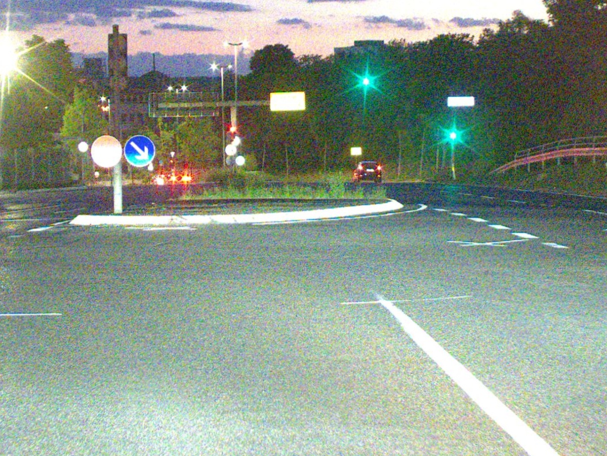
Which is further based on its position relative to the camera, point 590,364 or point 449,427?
point 590,364

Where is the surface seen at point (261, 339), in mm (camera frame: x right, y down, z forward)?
(-323, 858, 15480)

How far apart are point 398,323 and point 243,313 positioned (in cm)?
155

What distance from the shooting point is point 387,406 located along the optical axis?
1147cm

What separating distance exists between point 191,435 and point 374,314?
25.5ft

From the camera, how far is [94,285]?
68.9 feet

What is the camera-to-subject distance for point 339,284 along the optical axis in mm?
21446

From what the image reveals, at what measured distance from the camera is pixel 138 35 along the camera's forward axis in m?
38.0

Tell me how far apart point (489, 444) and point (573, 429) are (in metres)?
0.78

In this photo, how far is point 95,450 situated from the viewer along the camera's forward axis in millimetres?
9738

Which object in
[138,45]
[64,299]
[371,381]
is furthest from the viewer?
[138,45]

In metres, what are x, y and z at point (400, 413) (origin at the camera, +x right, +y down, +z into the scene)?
(0.55, 1.04, 11.28)

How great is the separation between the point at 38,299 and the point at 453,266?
7.17 m

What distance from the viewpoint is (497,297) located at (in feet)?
64.5

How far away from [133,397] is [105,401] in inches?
8.7

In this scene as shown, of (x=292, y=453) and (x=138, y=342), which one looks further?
(x=138, y=342)

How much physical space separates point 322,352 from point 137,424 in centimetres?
408

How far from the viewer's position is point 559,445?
10.0 metres

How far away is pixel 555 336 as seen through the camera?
15.8 metres

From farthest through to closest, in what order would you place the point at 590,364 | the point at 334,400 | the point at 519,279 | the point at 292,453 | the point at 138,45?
the point at 138,45 > the point at 519,279 > the point at 590,364 > the point at 334,400 > the point at 292,453

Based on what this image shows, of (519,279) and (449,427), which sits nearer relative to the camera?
(449,427)

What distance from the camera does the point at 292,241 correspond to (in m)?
30.0

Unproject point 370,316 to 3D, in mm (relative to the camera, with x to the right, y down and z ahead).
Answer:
(594, 778, 17611)
